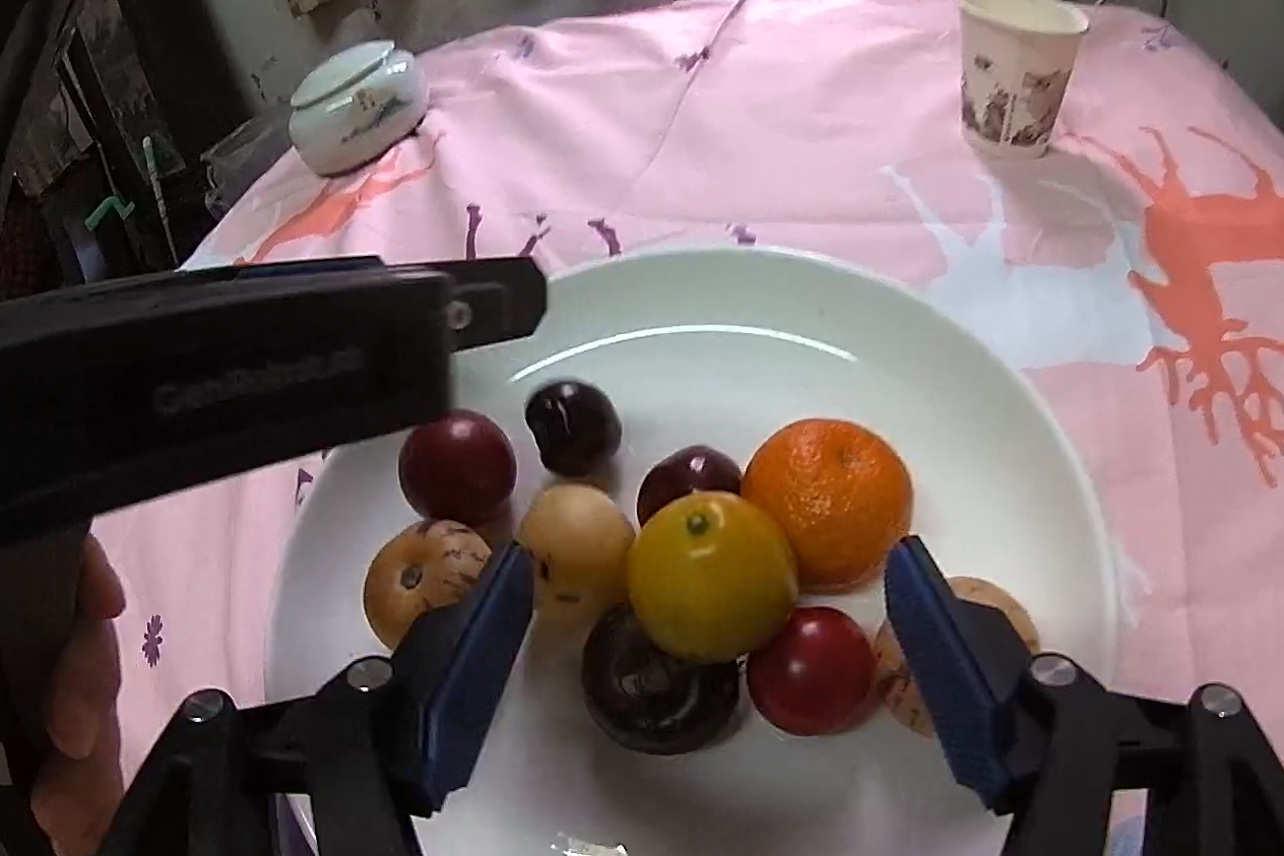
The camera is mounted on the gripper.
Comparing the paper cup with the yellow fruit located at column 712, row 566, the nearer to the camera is the yellow fruit.
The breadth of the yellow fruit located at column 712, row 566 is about 0.039 m.
